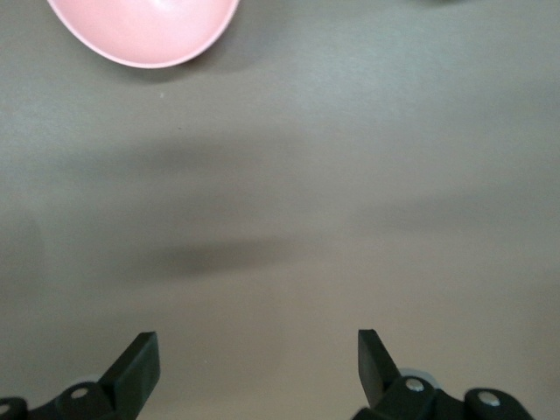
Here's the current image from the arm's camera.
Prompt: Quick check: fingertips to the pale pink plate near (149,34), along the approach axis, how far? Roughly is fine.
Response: Around 0.13 m to go.

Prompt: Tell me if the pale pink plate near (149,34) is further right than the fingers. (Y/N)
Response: N

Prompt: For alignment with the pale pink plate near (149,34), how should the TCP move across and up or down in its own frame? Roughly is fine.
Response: It's 0.09 m to the left and 0.19 m up.

